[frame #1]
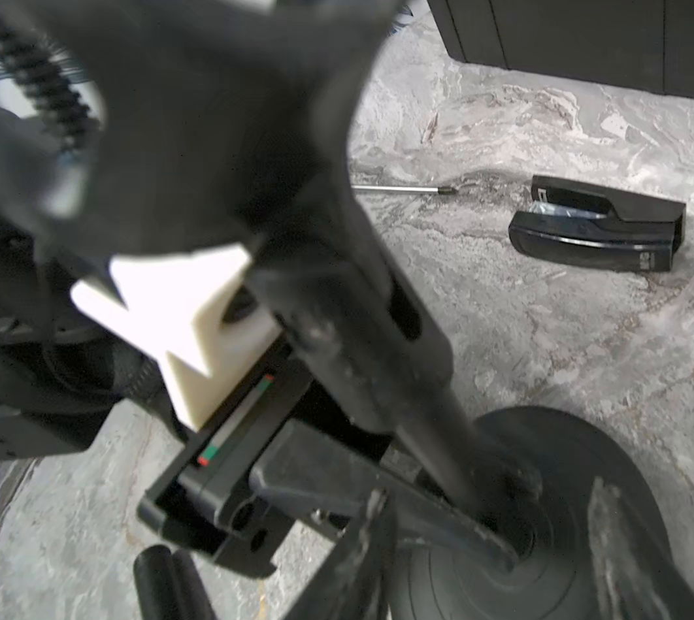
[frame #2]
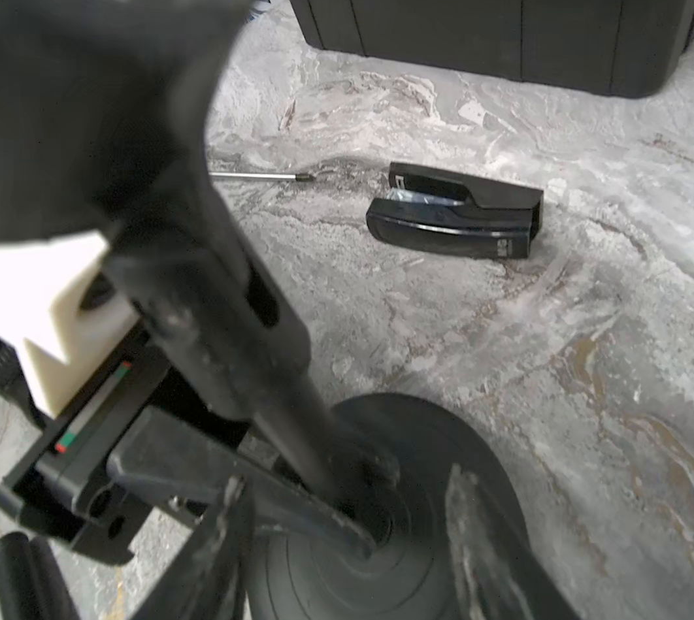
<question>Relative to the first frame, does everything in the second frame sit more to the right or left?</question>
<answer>left</answer>
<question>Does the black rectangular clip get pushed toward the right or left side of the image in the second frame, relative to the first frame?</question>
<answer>left</answer>
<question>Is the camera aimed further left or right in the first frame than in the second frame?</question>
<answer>left</answer>
